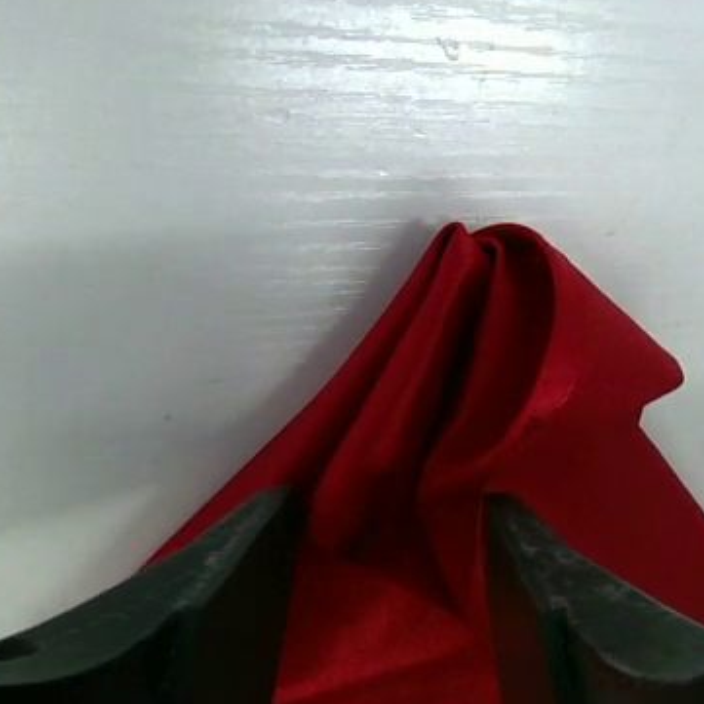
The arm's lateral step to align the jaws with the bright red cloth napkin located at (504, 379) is 2.4 centimeters to the right.
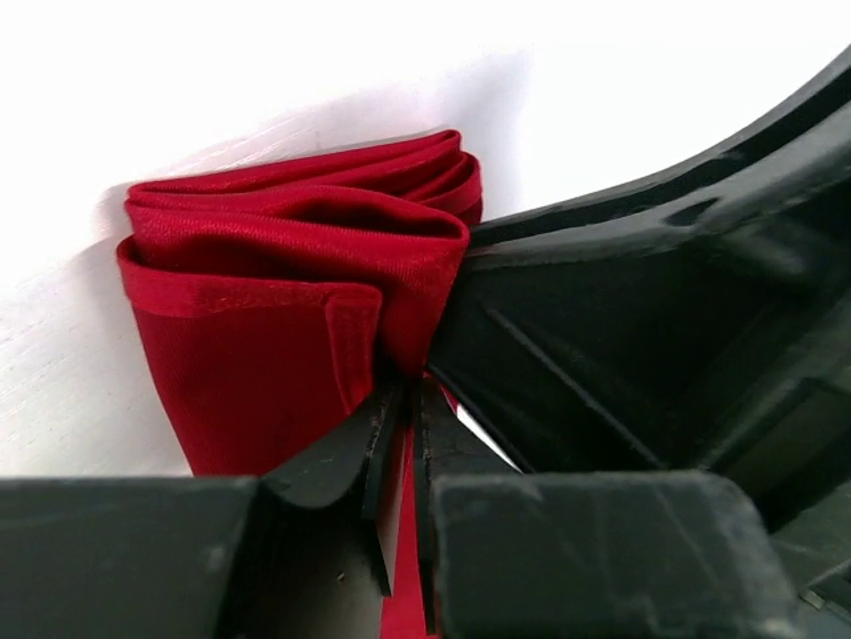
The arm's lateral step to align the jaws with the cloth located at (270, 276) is 2.8 centimeters to the left.
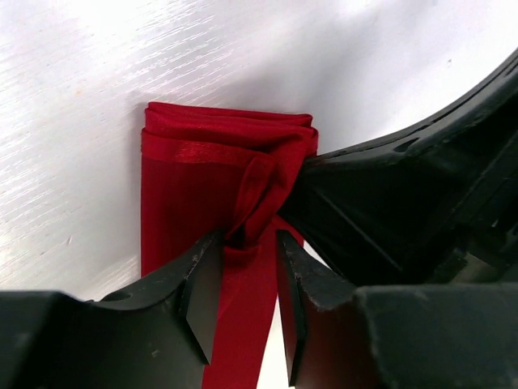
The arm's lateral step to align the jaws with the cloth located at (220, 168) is 1.1 centimeters to the left.
